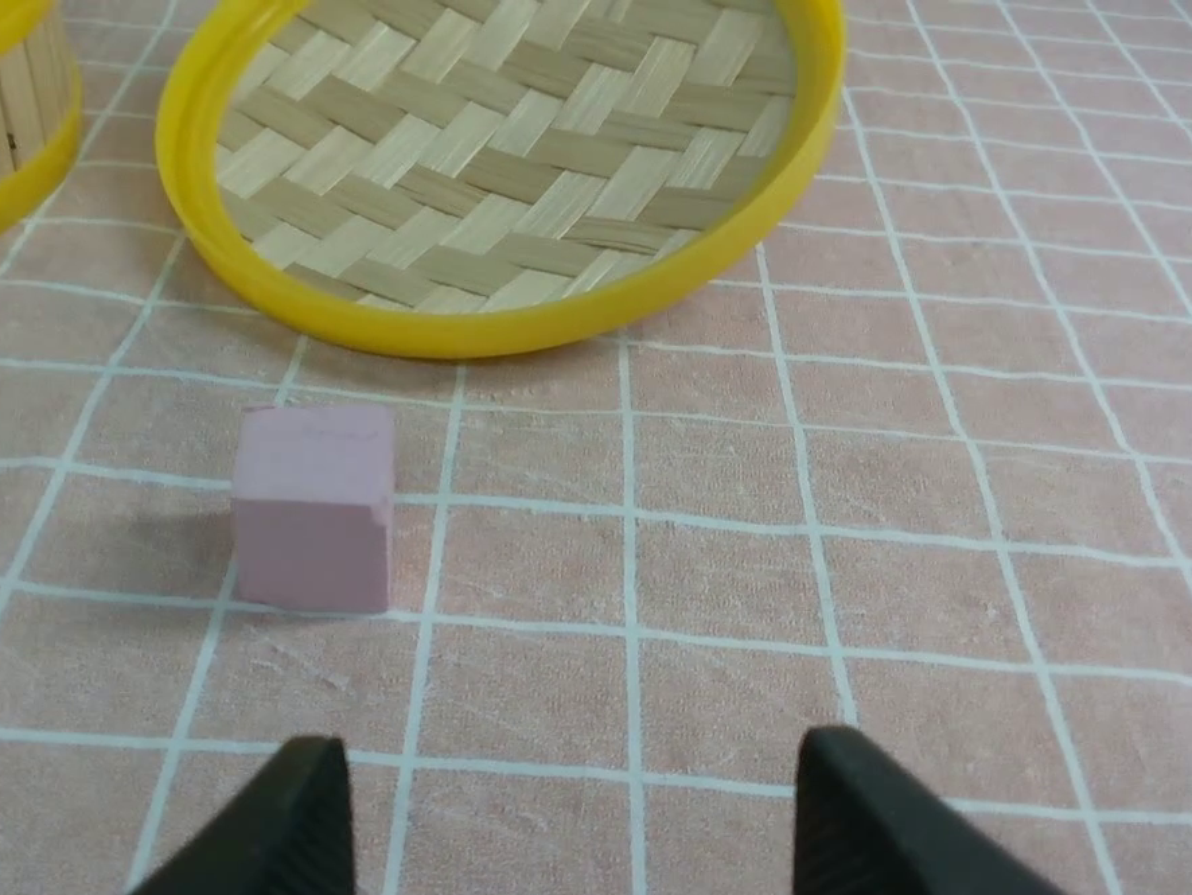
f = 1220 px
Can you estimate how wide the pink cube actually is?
3.4 centimeters

